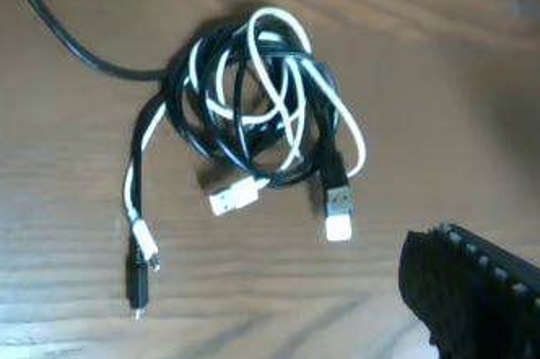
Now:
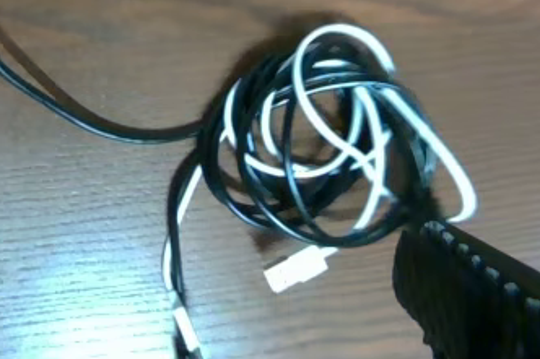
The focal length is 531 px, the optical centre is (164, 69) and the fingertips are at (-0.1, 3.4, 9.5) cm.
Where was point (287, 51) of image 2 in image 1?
[238, 23]
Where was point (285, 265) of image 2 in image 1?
[227, 193]
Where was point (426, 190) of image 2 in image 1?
[332, 145]
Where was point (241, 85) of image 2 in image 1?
[202, 43]
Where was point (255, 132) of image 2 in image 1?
[212, 82]
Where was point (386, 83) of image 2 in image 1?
[308, 58]
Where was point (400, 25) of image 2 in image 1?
[315, 24]
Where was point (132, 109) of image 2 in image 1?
[113, 49]
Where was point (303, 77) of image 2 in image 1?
[255, 40]
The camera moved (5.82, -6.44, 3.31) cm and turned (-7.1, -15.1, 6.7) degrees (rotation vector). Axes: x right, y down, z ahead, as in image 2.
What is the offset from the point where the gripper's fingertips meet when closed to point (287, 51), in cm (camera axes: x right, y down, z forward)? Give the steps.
Same point in image 1: (238, 23)
Lens distortion: small
Corrected for the turn = (238, 23) rotated by (7.1, 15.1, -6.7) degrees = (382, -69)
Parallax in y = -69 - 51 = -120 px
Pixels from centre = -69 - 69 = -138 px
Depth = (focal length * move down - pixels from centre * move ahead) / parallax = (531 * (-6.44) - (-138) * 3.31) / (-120) = (-3419.64 - (-456.78)) / (-120) = -2962.86 / (-120) = 24.7 cm
Right of the camera = (x - centre x) * depth / focal length = (287 - 164) * 24.7 / 531 = 5.7 cm
Down from the camera = (y - centre y) * depth / focal length = (51 - 69) * 24.7 / 531 = -0.8 cm
From the fingertips = (right, down, depth) - fingertips = (5.7, -0.8, 24.7) - (-0.1, 3.4, 9.5) = (5.8, -4.2, 15.2) cm
Between the fingers? no
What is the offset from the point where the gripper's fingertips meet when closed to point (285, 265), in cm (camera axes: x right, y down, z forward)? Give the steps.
Same point in image 1: (227, 193)
Lens distortion: small
Corrected for the turn = (227, 193) rotated by (7.1, 15.1, -6.7) degrees = (385, 114)
Parallax in y = 114 - 265 = -151 px
Pixels from centre = 114 - 69 = 45 px
Depth = (focal length * move down - pixels from centre * move ahead) / parallax = (531 * (-6.44) - 45 * 3.31) / (-151) = (-3419.64 - 148.95) / (-151) = -3568.59 / (-151) = 23.6 cm
Right of the camera = (x - centre x) * depth / focal length = (285 - 164) * 23.6 / 531 = 5.4 cm
Down from the camera = (y - centre y) * depth / focal length = (265 - 69) * 23.6 / 531 = 8.7 cm
From the fingertips = (right, down, depth) - fingertips = (5.4, 8.7, 23.6) - (-0.1, 3.4, 9.5) = (5.5, 5.3, 14.1) cm
Between the fingers? no
